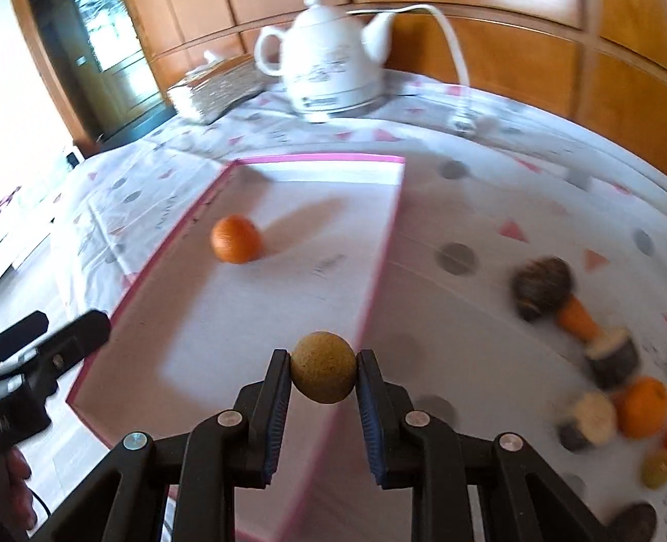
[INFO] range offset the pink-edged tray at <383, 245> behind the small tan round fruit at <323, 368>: 0.096 meters.
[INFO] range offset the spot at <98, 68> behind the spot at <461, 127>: 2.147 meters.
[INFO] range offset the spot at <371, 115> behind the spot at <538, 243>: 0.185 meters.
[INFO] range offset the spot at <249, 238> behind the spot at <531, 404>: 0.085 meters.
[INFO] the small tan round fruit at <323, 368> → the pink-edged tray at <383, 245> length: 0.113 meters.
